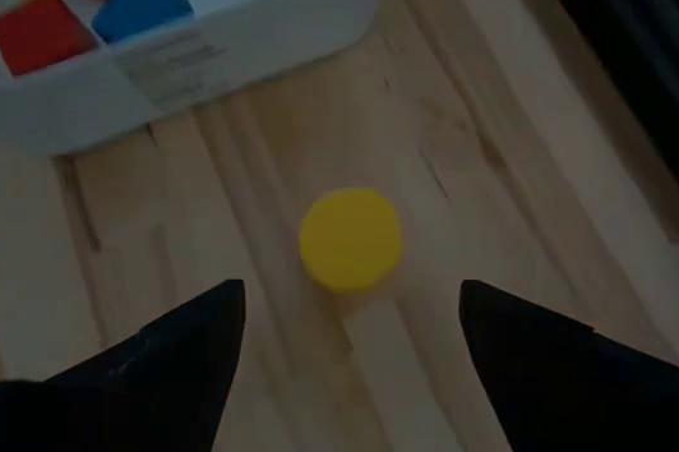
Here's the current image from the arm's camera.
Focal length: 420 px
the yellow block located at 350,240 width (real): 3 cm
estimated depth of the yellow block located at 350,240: 11 cm
